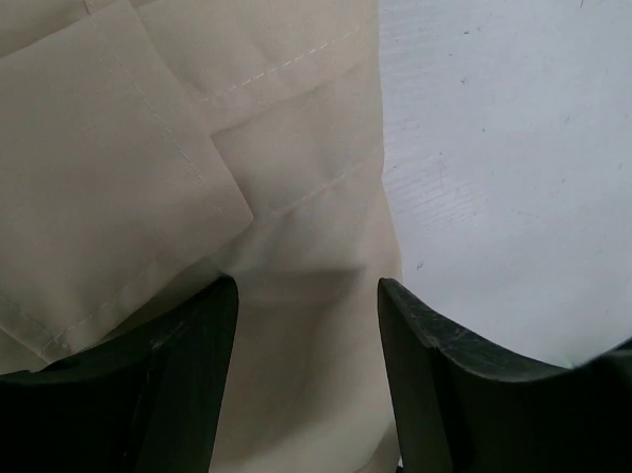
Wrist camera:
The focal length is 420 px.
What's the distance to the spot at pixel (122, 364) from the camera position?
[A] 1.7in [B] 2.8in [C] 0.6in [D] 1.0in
[B]
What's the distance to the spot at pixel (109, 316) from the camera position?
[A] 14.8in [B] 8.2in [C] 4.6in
[C]
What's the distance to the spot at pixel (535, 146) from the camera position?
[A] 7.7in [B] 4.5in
[A]
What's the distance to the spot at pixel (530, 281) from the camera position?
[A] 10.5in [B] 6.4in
[A]
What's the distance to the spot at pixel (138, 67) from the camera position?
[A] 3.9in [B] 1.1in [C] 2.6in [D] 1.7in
[A]
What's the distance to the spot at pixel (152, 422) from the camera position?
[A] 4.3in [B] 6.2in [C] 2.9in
[C]
